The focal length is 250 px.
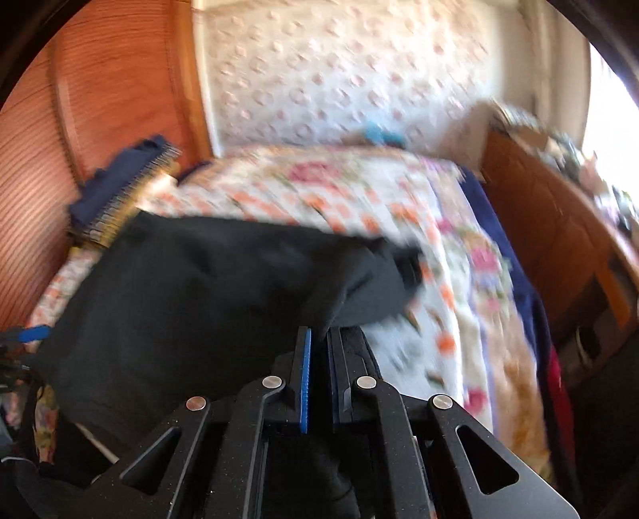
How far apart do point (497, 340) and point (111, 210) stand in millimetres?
835

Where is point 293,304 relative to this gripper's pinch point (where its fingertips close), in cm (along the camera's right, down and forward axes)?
(-1.9, -1.2, 5.8)

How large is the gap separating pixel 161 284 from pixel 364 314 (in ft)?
0.663

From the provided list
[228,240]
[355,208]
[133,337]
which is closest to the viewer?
[133,337]

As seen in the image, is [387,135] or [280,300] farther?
[387,135]

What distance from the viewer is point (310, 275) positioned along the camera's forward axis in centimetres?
20.4

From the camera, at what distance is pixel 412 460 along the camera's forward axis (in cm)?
4.3

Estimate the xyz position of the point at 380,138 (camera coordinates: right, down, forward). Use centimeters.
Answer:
(45.4, -97.2, 157.7)

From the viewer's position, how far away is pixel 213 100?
1.614m

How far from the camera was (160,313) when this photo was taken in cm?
20.1

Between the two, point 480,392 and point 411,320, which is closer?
point 411,320

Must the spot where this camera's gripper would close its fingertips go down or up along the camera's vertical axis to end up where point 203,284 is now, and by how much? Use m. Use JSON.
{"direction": "up", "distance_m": 0.026}

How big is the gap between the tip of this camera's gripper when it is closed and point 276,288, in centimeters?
8.3

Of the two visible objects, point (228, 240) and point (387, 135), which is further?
point (387, 135)

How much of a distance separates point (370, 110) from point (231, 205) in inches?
66.97

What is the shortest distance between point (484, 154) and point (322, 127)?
130.1cm

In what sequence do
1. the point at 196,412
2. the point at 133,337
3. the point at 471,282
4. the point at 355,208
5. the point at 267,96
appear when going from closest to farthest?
1. the point at 196,412
2. the point at 133,337
3. the point at 355,208
4. the point at 471,282
5. the point at 267,96

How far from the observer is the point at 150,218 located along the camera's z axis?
12.33 inches

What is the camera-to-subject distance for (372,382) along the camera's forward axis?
0.249ft

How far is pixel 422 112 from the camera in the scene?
56.32 inches

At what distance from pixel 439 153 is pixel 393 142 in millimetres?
399

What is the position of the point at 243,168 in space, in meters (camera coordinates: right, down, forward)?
(-0.358, -0.504, 1.087)

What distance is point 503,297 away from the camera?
0.532 metres

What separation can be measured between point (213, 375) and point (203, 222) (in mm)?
209

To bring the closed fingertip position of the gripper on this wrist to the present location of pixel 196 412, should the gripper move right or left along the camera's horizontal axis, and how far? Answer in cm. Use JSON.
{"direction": "left", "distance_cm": 3.8}

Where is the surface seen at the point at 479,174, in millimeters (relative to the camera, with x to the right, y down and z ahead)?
(1271, -771, 1537)

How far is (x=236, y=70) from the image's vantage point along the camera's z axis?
140.8 centimetres
